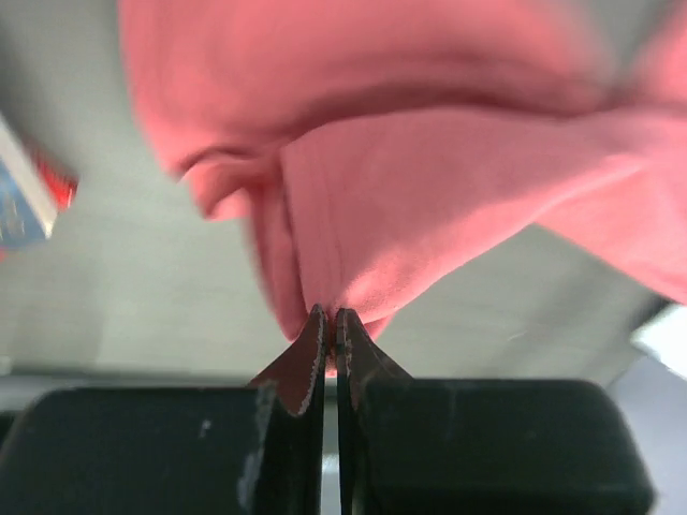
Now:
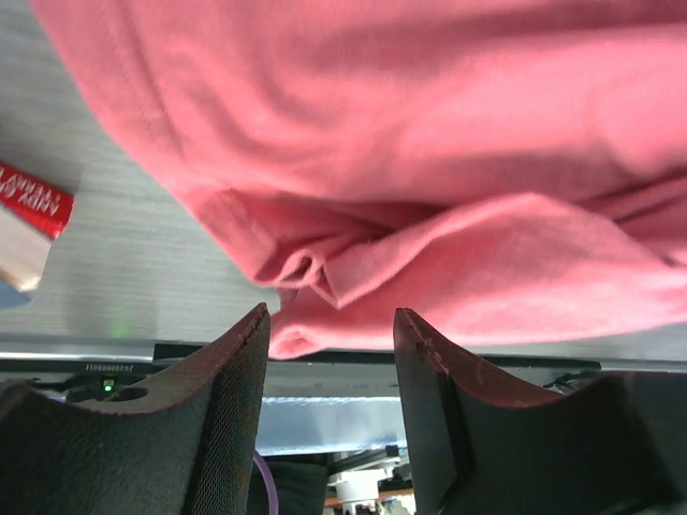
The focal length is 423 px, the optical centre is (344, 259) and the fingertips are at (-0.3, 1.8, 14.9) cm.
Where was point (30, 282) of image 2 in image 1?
[47, 225]
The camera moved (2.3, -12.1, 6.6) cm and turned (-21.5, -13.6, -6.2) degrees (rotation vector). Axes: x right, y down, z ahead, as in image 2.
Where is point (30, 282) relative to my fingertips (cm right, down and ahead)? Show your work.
Match in image 1: (47, 225)
Lens distortion: small
Without the rotation = (47, 225) rotated by (21.5, 13.6, 6.2) degrees = (168, 40)
Shift in y = 40 − 282 = -242 px
Pixels from centre = 40 − 259 = -219 px
Depth = (focal length × move down − pixels from centre × move ahead) / shift = (423 × (-12.1) − (-219) × 6.6) / (-242) = (-5118.3 − (-1445.4)) / (-242) = -3672.9 / (-242) = 15.2 cm
Right of the camera = (x − centre x) × depth / focal length = (30 − 344) × 15.2 / 423 = -11.3 cm
Down from the camera = (y − centre y) × depth / focal length = (282 − 259) × 15.2 / 423 = 0.8 cm
From the fingertips = (right, down, depth) − fingertips = (-11.3, 0.8, 15.2) − (-0.3, 1.8, 14.9) = (-11.0, -1.0, 0.3) cm
Between the fingers? no
